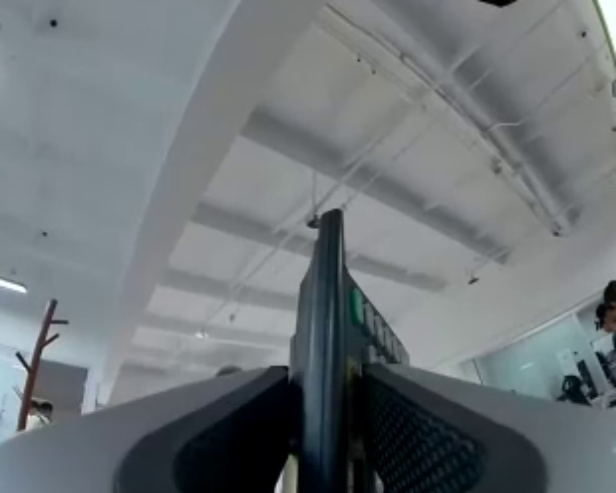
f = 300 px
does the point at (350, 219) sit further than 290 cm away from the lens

yes

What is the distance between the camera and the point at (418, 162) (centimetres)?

320 cm, roughly.

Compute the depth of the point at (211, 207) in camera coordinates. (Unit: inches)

I'd estimate 139 in.

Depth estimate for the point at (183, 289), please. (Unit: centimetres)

448 cm from the camera.

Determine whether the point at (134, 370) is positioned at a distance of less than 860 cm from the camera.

yes

